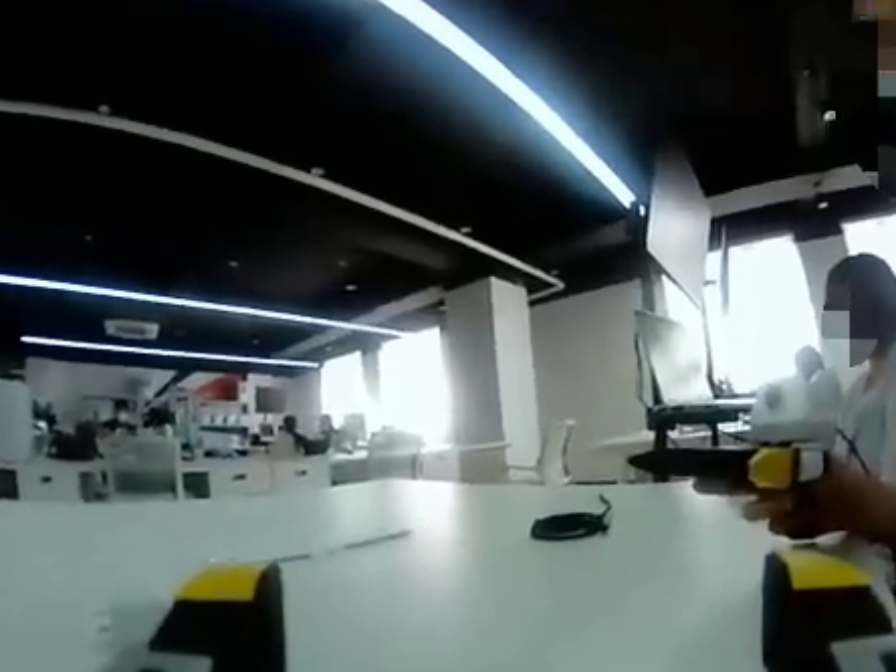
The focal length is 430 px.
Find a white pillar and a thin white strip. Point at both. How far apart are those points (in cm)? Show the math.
White pillar: at (489, 317), depth ≈ 483.5 cm
Thin white strip: at (251, 360), depth ≈ 585.4 cm
Gap across the image ≈ 392.4 cm
Depth gap = 585.4 − 483.5 = 101.9 cm
Distance = √(gap across the image² + depth gap²) = √(392.4² + 101.9²) = 405.4 cm
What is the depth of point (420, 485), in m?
1.146
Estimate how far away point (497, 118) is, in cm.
257.2
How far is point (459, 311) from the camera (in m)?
5.111
